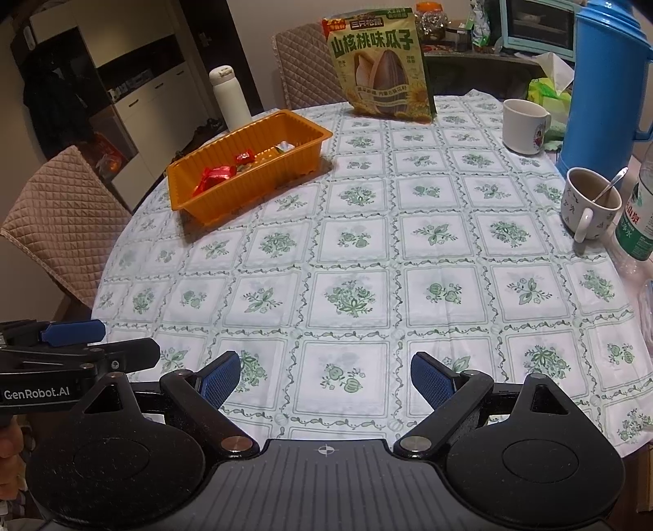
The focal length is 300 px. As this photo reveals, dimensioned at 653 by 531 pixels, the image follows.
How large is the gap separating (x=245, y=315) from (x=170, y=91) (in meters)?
2.90

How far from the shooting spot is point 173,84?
2168mm

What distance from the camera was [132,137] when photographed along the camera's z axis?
183.9cm

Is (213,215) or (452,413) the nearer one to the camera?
(452,413)

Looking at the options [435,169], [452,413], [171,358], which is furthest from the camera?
[435,169]

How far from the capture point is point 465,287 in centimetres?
29.6

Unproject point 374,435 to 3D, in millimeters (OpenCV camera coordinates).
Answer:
(40, 128, 231)

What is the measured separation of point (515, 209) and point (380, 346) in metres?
0.27

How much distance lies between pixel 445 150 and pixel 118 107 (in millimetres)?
2397

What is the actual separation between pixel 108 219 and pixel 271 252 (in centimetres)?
94.0

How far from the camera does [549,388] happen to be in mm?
69

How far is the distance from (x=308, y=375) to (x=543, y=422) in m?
0.24

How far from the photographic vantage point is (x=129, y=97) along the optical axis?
5.625 ft

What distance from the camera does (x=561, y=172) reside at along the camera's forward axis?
36.7 cm

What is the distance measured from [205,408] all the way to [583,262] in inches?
15.75

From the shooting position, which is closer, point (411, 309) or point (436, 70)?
point (411, 309)

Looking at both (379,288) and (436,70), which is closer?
(379,288)

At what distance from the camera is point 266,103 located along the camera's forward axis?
1.42 m

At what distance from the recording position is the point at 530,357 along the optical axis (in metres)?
0.23

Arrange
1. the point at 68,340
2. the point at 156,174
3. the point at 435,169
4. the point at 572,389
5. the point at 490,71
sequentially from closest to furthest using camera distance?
the point at 68,340
the point at 572,389
the point at 435,169
the point at 490,71
the point at 156,174

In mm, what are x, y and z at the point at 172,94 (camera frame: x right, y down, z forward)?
(-1437, -1746, 2185)

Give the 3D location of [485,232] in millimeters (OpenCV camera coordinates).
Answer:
(195, -61, 335)

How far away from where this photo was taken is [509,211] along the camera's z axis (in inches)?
13.71
